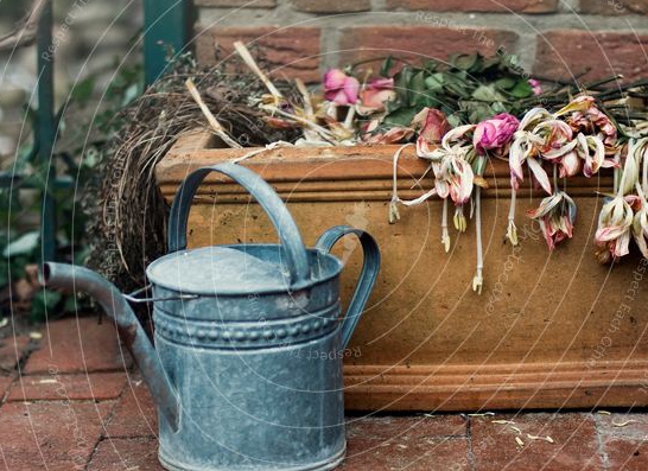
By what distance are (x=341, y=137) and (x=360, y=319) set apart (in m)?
0.39

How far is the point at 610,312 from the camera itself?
2.21 m

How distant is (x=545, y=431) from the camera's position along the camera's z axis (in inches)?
85.9

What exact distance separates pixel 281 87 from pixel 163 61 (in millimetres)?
354

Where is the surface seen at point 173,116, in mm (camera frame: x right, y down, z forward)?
(-311, -246, 2477)

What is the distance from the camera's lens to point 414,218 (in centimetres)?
220

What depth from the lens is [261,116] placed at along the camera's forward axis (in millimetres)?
2472

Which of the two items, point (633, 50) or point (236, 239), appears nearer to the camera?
point (236, 239)

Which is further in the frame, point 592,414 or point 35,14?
point 35,14

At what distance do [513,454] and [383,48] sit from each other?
109cm

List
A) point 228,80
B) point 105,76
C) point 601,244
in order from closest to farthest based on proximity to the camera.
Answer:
point 601,244 < point 228,80 < point 105,76

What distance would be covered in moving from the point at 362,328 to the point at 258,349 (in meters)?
0.36

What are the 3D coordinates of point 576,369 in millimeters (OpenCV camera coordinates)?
(482, 256, 2250)

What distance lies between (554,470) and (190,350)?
65 cm

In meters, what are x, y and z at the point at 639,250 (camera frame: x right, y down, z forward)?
(0.58, 0.03, 2.18)

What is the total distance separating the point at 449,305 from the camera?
7.29 feet

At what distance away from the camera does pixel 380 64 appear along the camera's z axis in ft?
9.14

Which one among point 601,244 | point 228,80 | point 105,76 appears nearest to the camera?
point 601,244

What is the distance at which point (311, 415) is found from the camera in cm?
199

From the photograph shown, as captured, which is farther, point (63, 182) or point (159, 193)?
point (63, 182)

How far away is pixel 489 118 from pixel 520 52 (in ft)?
1.70

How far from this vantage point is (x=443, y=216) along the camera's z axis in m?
2.17

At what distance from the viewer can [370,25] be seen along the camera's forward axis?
109 inches
